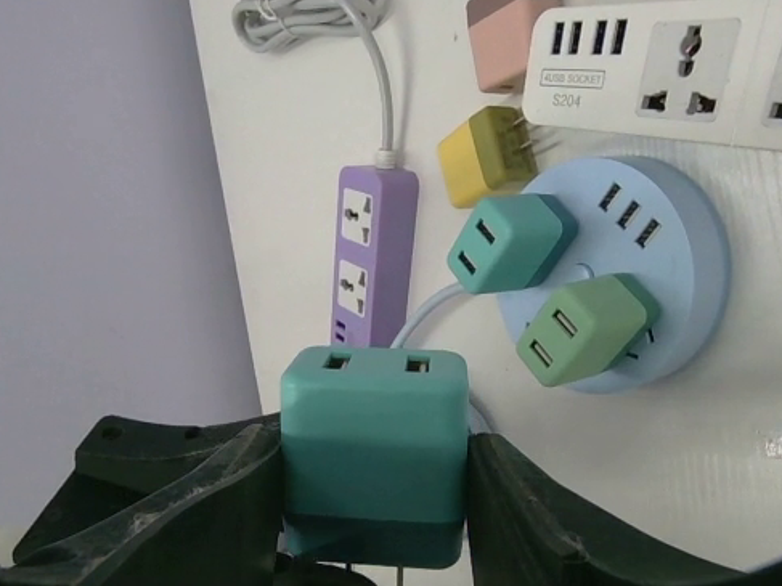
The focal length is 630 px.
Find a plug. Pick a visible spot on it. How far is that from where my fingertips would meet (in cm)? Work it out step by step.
Where the fingertips would meet: pixel (375, 445), depth ≈ 14.9 cm
Plug: pixel (513, 241), depth ≈ 25.9 cm
Ahead = object depth - fingertip depth = 25.9 - 14.9 = 11.0 cm
Right of the fingertips ≈ 5.5 cm
Down from the fingertips ≈ -7.0 cm
Distance = sqrt(ahead^2 + right^2 + down^2) = sqrt(11.0^2 + 5.5^2 + (-7.0)^2) = 14.2 cm
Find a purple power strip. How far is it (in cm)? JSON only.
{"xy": [378, 206], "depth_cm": 39.6}
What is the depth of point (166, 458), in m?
0.211
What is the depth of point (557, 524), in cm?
8.8
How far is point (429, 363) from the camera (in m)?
0.138
